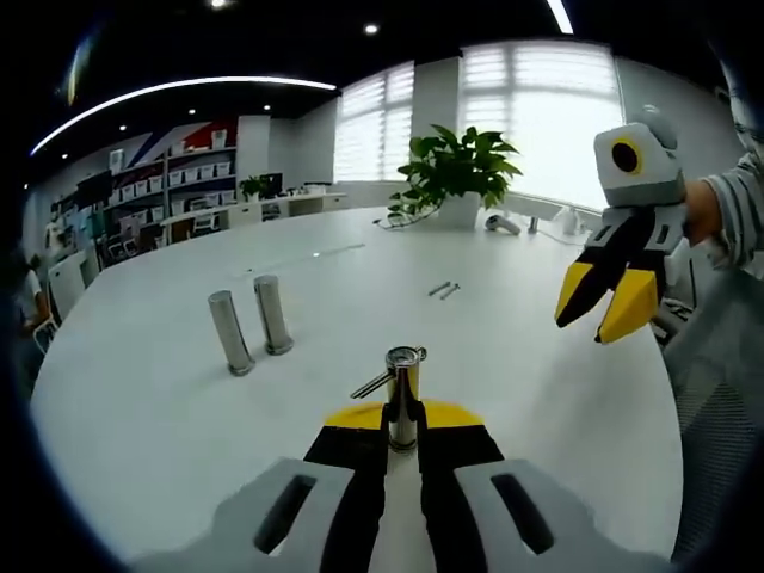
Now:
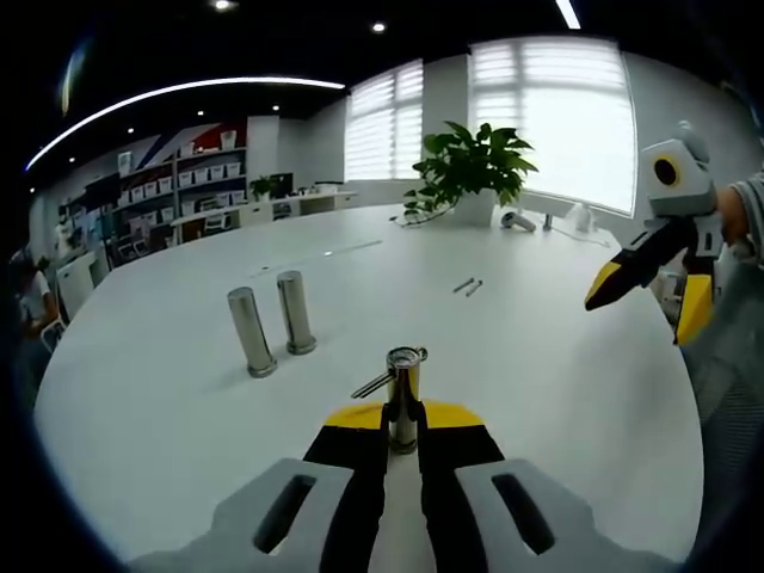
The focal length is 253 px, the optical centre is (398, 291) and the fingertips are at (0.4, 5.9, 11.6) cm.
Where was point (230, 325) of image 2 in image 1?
[211, 326]
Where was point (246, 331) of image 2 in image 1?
[226, 332]
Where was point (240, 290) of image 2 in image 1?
[220, 293]
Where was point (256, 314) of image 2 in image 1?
[234, 316]
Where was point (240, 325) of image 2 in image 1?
[220, 326]
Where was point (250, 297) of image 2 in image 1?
[228, 300]
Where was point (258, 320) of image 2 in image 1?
[237, 322]
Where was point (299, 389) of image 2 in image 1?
[274, 388]
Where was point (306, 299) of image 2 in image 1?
[281, 302]
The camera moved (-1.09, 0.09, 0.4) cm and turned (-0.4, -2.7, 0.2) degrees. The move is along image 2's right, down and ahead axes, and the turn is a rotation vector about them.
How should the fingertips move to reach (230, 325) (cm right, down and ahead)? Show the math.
Same point in image 1: (211, 326)
Lens distortion: too large to triangulate
Estimated depth ≈ 22.3 cm
Right of the camera ≈ -17.6 cm
Down from the camera ≈ 3.6 cm
Offset = (right, down, depth) − fingertips = (-17.6, 3.6, 22.3) − (0.4, 5.9, 11.6) = (-18.0, -2.3, 10.7) cm
Would closing now pinch that exact spot? no
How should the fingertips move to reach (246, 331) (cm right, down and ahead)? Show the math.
Same point in image 1: (226, 332)
Lens distortion: too large to triangulate
Estimated depth ≈ 15.0 cm
Right of the camera ≈ -10.4 cm
Down from the camera ≈ 2.7 cm
Offset = (right, down, depth) − fingertips = (-10.4, 2.7, 15.0) − (0.4, 5.9, 11.6) = (-10.8, -3.2, 3.4) cm
Would closing now pinch that exact spot? no
